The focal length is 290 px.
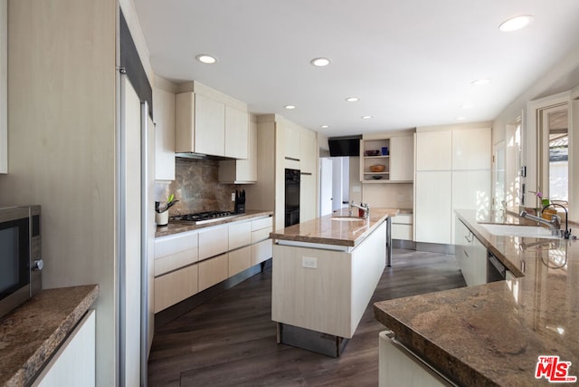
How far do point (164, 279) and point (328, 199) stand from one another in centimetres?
475

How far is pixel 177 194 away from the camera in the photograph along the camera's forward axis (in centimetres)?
331

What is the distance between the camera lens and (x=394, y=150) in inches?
219

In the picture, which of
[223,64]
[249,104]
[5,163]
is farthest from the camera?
[249,104]

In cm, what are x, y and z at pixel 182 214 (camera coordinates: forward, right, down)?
(334, -125, 24)

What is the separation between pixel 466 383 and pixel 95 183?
1280 millimetres

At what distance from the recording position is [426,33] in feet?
6.48

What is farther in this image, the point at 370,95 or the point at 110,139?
the point at 370,95

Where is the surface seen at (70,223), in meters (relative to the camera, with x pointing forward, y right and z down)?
(1.09, -0.84, 0.11)

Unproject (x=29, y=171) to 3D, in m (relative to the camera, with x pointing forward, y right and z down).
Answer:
(1.07, -0.97, -0.08)

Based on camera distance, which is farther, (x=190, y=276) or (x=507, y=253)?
(x=190, y=276)

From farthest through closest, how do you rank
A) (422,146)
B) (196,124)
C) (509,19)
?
(422,146)
(196,124)
(509,19)

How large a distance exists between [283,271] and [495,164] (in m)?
4.29

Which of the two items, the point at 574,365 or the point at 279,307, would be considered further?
the point at 279,307

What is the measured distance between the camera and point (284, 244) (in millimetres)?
2174

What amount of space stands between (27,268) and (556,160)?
4.08 m

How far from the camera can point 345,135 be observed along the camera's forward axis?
242 inches

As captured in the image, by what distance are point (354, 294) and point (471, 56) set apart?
2.10 meters

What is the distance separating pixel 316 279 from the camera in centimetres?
207

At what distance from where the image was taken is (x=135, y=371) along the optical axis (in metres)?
1.48

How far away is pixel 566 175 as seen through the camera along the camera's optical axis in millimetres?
2707

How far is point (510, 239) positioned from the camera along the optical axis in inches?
73.0

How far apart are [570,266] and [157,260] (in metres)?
2.58
